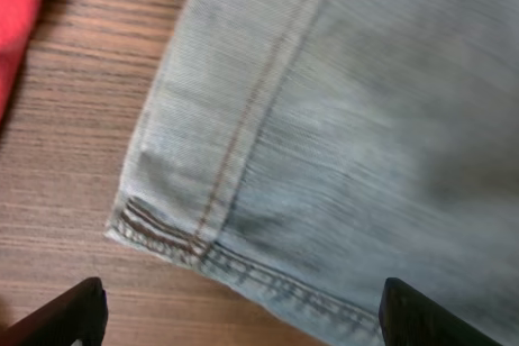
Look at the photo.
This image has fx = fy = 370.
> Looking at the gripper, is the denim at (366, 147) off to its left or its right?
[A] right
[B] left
[A]
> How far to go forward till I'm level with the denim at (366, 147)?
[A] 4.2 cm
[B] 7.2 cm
[A]
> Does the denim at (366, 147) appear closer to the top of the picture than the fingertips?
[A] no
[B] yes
[B]
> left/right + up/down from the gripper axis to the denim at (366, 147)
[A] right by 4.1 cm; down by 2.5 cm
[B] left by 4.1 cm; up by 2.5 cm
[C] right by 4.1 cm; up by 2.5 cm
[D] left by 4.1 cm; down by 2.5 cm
[C]
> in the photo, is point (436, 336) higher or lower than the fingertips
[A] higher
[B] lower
[B]
